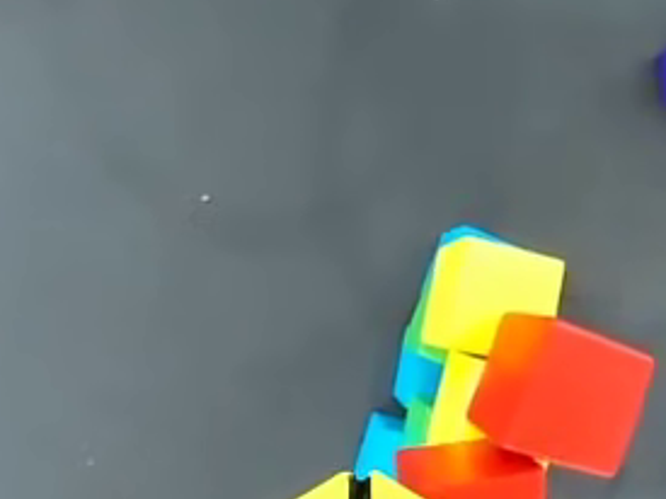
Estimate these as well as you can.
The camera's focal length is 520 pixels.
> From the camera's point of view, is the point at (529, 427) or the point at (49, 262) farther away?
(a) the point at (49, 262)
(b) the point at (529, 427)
a
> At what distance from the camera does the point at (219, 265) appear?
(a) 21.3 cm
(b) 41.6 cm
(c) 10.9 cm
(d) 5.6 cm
a
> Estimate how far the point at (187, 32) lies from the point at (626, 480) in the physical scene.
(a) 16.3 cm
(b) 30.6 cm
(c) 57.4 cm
b
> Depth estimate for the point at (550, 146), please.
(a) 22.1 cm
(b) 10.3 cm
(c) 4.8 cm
a
